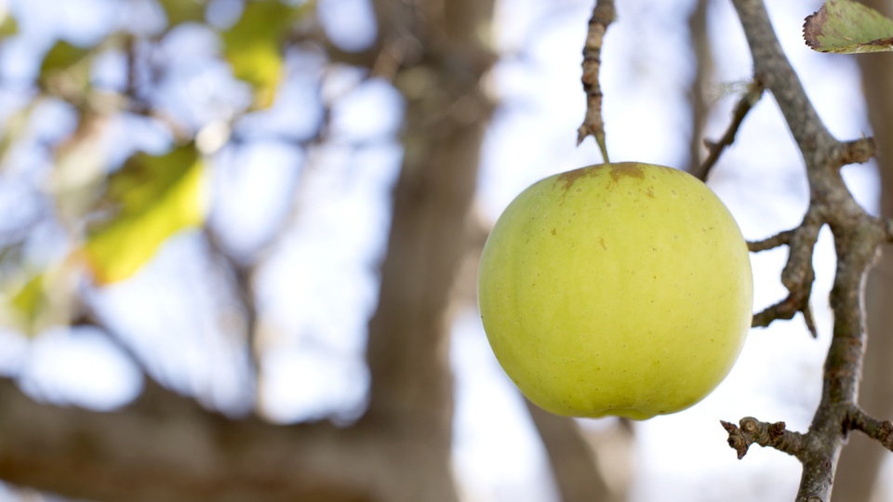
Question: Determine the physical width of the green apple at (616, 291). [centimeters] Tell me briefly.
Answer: Best guess: 7.1 centimeters.

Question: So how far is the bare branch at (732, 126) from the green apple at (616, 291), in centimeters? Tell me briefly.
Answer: Approximately 7.3 centimeters.

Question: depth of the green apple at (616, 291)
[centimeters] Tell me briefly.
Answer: Around 32.7 centimeters.

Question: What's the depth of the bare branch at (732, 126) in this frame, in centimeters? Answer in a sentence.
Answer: It's 36.8 centimeters away.

